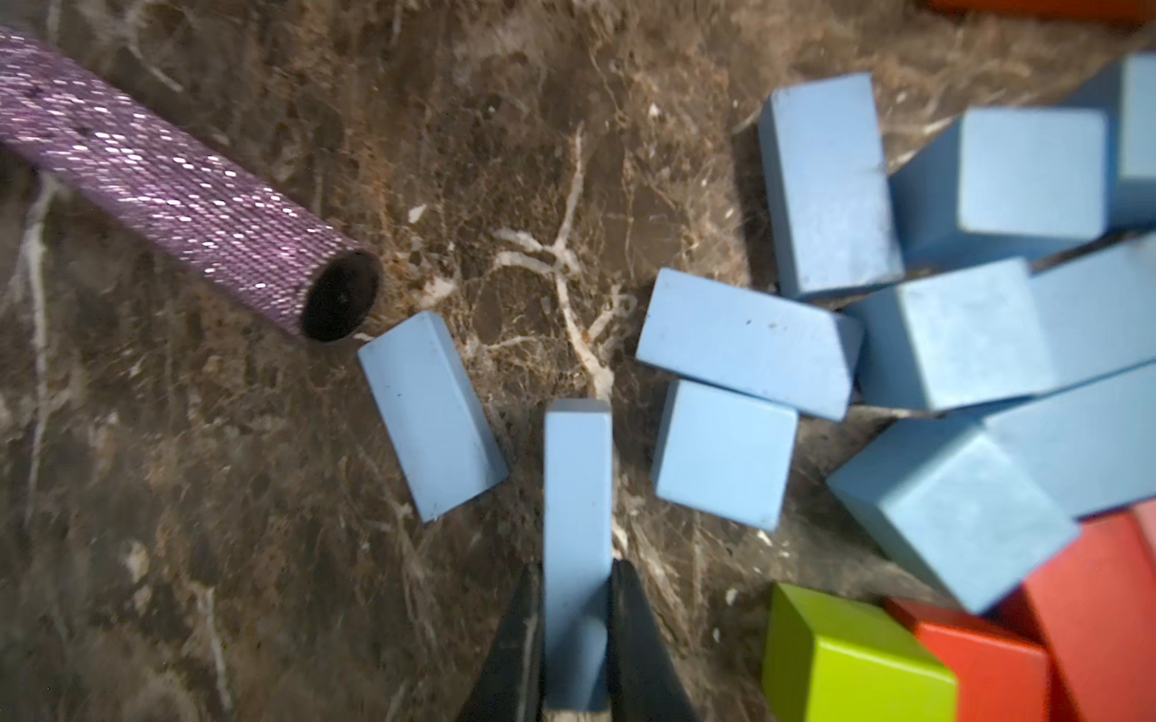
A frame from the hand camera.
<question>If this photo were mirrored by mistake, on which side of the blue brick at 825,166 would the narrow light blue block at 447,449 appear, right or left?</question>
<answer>right</answer>
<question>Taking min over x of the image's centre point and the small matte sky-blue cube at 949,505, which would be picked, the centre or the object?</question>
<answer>the centre</answer>
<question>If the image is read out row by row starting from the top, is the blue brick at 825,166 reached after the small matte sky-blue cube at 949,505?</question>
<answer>no</answer>
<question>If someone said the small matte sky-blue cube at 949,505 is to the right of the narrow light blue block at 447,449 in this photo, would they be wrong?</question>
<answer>no</answer>
